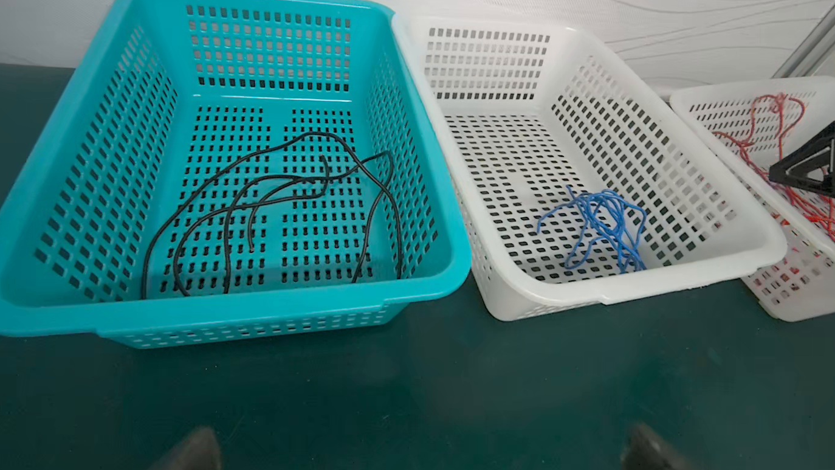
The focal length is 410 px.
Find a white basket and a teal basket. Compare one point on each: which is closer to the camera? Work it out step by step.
White basket: pixel (544, 115), depth ~ 55.2 cm
Teal basket: pixel (216, 72), depth ~ 45.2 cm
Depths: 45.2 < 55.2
Answer: teal basket
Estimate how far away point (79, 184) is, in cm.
26.9
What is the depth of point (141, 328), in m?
0.198
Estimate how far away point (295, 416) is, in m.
0.282
